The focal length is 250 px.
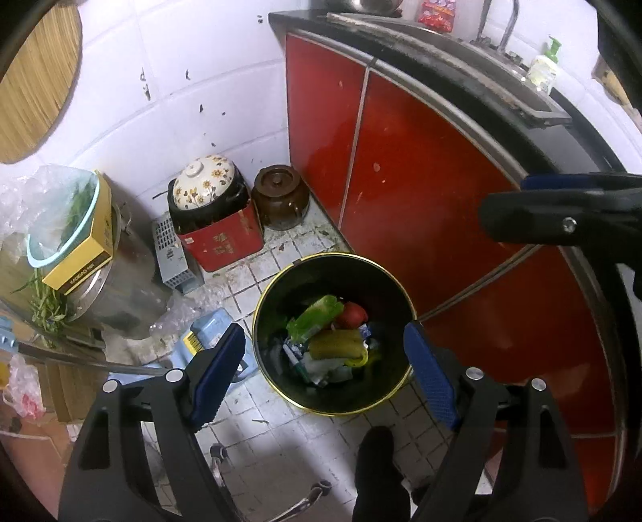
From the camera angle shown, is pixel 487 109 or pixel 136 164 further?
pixel 136 164

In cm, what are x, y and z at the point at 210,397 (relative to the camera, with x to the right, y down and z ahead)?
(-4.0, 4.9, 7.3)

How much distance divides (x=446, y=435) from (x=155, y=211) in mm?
1398

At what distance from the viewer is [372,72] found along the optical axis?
0.335 metres

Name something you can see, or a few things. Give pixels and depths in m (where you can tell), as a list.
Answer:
- red cabinet doors (421, 200): 0.413 m
- black bin (332, 333): 0.492 m
- table (461, 68)
- red box (223, 240): 0.767 m

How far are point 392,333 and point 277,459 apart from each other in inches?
24.30

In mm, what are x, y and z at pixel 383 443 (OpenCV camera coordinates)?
(194, 572, 598)

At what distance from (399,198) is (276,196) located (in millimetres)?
468

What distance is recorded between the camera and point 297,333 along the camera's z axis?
481mm

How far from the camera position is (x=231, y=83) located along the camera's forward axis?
22.27 inches

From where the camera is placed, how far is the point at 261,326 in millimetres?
350

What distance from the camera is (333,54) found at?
383 millimetres

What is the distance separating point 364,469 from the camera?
547 mm

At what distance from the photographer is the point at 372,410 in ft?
2.293

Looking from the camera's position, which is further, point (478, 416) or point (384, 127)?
point (384, 127)

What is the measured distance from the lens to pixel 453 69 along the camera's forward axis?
0.701 ft

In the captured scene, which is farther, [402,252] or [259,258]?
[259,258]

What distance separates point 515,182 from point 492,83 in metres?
0.142
